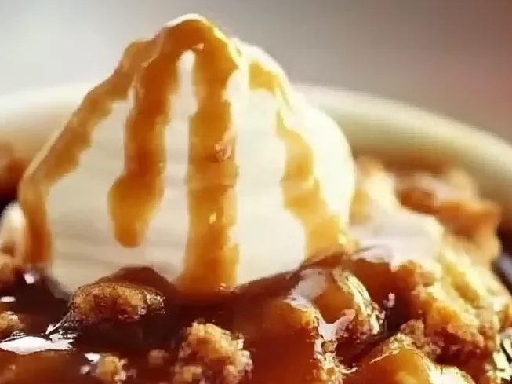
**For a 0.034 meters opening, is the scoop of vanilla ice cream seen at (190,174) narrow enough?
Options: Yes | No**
No

